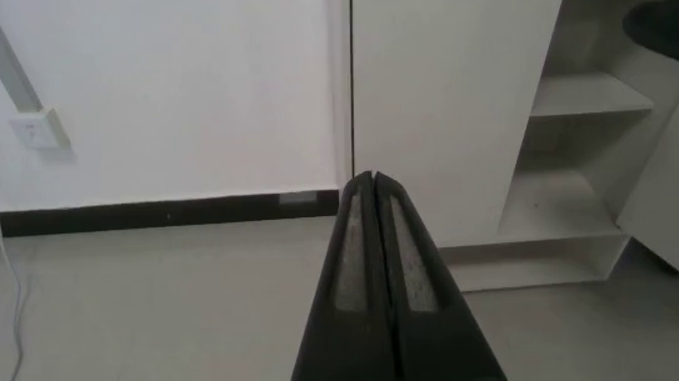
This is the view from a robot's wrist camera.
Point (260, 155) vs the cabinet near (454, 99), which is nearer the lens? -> Should be the cabinet near (454, 99).
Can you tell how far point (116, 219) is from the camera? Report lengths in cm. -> Maybe 72.6 cm.
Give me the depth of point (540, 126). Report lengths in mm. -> Point (540, 126) sits about 716 mm away.
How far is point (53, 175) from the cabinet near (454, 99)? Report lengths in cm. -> Around 66.1 cm, point to point.
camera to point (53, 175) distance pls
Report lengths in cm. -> 68.2 cm.
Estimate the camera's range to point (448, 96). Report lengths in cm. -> Maybe 43.5 cm.
